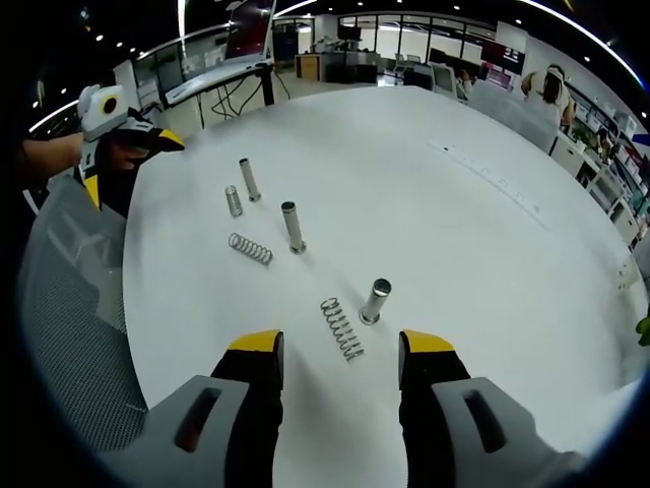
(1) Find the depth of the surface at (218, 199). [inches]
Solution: 10.4 inches.
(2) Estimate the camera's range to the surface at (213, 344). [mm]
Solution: 149 millimetres.
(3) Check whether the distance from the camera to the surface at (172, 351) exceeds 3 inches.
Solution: Yes.
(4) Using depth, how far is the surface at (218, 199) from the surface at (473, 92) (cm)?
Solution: 109.7 centimetres.
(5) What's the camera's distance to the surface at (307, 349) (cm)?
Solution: 15.2 centimetres.
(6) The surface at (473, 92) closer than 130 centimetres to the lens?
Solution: Yes.
